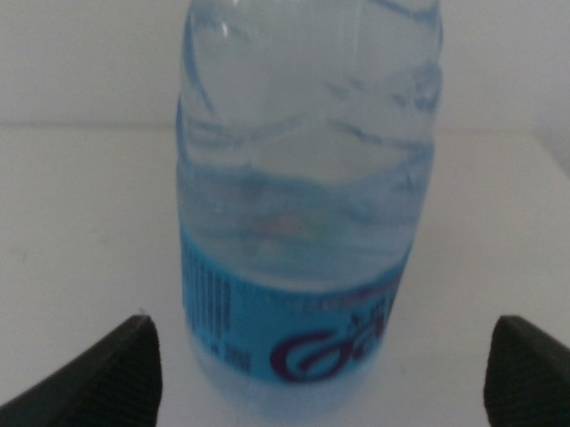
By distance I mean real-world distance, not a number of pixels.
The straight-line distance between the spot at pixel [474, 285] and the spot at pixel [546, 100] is 15 cm.
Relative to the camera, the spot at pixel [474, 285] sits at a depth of 22 cm.
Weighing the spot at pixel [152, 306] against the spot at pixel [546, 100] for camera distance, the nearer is the spot at pixel [152, 306].
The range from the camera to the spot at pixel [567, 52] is 30 cm.
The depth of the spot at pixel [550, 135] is 33 cm.
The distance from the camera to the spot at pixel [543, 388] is 9 cm.
